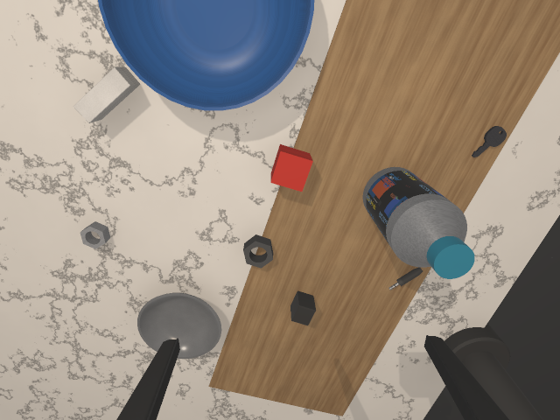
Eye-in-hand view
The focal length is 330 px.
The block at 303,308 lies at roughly 15.9 inches from the camera.
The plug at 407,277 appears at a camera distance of 16.4 inches.
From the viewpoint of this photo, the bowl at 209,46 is 12.5 inches away.
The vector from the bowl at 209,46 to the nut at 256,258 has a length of 9.2 inches.
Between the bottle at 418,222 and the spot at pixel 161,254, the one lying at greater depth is the spot at pixel 161,254.
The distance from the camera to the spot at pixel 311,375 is 19.3 inches.
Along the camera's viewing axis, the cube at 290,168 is 13.1 inches out.
